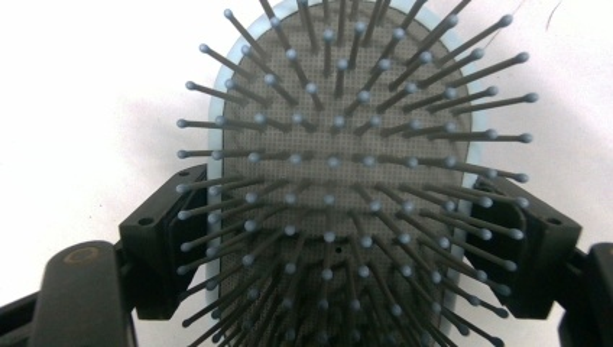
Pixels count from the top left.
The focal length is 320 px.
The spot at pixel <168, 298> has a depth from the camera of 6.6 centimetres.
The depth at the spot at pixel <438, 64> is 7.0 centimetres.
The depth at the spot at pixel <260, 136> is 7.3 centimetres.
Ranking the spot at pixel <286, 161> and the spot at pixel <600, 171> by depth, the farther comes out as the spot at pixel <600, 171>.
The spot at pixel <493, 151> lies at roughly 9.9 centimetres from the camera.
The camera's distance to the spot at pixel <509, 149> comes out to 9.9 centimetres.
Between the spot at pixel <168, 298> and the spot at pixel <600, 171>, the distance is 13.2 centimetres.
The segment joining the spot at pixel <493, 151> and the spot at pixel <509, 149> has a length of 0.5 centimetres.
